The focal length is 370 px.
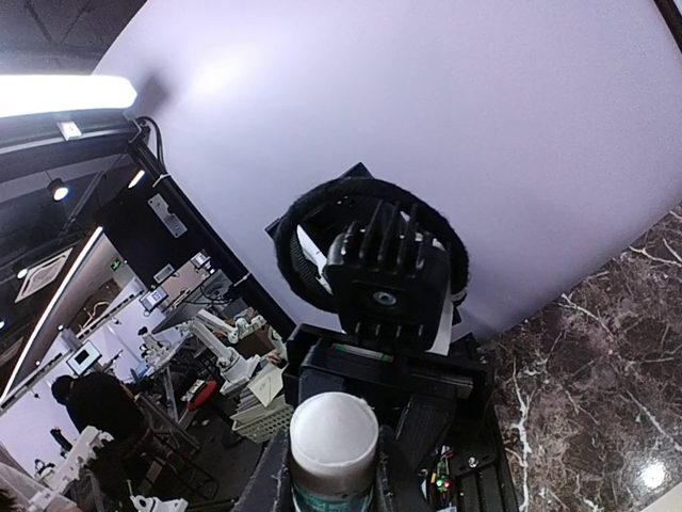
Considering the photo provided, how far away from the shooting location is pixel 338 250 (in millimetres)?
107

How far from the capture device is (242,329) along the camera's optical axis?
119.6 cm

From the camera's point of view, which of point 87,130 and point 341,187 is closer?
point 341,187

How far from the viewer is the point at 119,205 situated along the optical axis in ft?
2.376

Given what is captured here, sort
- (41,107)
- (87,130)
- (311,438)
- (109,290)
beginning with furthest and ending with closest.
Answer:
(109,290) > (87,130) > (41,107) > (311,438)

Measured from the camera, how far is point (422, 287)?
98mm

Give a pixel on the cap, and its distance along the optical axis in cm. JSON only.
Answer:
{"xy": [334, 428], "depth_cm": 7.7}

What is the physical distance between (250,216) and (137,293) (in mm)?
3621

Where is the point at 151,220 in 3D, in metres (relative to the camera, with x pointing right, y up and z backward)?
(-0.408, 0.083, -0.762)

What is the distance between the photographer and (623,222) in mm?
542

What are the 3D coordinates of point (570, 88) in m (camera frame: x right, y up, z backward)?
(0.411, 0.289, -0.489)

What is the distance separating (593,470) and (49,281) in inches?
215.13

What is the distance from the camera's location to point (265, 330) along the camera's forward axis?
4.008 ft

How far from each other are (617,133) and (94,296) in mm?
5863

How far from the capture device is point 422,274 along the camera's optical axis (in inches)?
3.77

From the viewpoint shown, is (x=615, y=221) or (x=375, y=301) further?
(x=615, y=221)

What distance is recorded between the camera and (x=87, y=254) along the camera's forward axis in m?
4.450

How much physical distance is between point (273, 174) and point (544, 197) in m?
0.479
